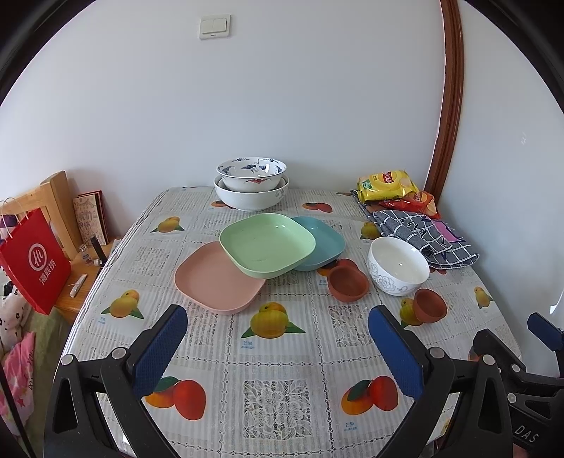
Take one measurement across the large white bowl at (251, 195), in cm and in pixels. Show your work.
True size ≈ 16.8 cm
Edges: (216, 194), (285, 192)
Size in pixels = √((285 - 216)² + (194 - 192)²) = 69 px
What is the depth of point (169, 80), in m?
0.44
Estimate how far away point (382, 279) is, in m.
0.32
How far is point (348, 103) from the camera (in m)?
0.53
